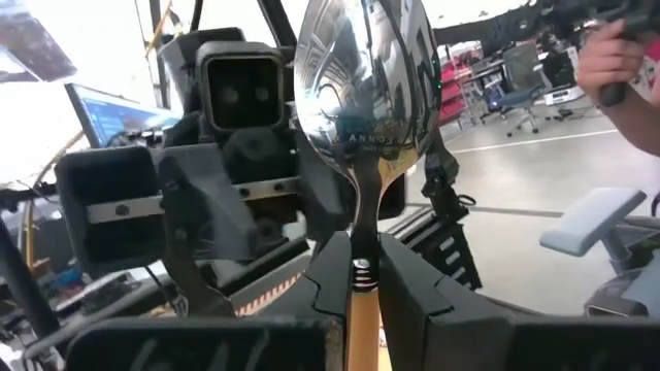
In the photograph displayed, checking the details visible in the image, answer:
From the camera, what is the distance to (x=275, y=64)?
194mm

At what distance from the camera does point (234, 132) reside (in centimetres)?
19.7

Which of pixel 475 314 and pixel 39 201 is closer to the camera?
pixel 475 314

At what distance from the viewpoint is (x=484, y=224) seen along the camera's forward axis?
8.716 ft

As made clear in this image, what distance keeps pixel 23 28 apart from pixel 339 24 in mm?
3476

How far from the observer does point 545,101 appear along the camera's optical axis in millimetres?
4468

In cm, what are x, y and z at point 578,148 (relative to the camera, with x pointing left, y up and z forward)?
(-244.0, 39.5, 329.3)

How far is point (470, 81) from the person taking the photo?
541.5 centimetres

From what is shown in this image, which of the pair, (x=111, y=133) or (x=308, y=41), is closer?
(x=308, y=41)

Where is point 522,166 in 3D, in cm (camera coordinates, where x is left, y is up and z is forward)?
(-197.1, 23.0, 345.6)

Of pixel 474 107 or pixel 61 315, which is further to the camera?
pixel 474 107

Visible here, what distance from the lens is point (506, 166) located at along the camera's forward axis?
11.924 ft

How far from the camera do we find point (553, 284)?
172.6cm

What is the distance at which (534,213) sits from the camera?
2476 millimetres

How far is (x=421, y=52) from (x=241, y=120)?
137 millimetres

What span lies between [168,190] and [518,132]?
5.173 meters

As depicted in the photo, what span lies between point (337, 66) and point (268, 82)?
4.66 inches

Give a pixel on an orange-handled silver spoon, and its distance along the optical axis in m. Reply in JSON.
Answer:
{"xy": [360, 123], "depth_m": 0.091}
